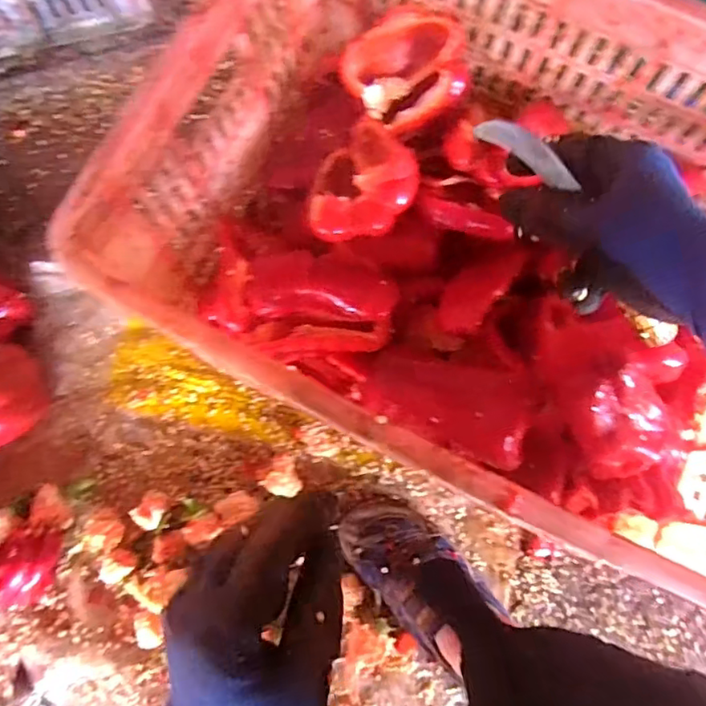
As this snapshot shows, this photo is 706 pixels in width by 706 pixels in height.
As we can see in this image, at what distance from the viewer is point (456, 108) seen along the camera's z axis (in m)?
0.502

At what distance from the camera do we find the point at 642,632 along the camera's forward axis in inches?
22.79

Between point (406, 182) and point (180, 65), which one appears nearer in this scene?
point (180, 65)

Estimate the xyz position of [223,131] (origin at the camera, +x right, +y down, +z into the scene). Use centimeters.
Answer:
(-10.6, -18.1, 47.2)

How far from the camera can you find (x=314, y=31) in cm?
54.3

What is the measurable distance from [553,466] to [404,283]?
20.4 cm

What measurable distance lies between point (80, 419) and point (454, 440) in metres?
0.408

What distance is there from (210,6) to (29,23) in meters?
0.365

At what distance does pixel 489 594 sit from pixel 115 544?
36.9cm

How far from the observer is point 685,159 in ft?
1.600

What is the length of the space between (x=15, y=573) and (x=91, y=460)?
4.94 inches

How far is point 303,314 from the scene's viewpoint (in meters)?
0.494

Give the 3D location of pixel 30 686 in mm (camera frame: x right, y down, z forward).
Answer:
(-308, 319, 552)

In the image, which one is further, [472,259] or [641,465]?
[472,259]

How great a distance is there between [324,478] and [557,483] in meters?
0.234

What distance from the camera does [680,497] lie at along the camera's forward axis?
48.0cm

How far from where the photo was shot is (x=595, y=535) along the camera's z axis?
322 mm

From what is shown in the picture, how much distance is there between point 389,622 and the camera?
55.5cm

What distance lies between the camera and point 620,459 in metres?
0.444

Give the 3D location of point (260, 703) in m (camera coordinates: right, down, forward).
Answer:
(-0.039, 0.146, 0.240)

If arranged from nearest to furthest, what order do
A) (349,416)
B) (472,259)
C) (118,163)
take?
1. (349,416)
2. (118,163)
3. (472,259)

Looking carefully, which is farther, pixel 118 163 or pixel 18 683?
pixel 18 683

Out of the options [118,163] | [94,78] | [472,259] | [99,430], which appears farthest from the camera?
[94,78]
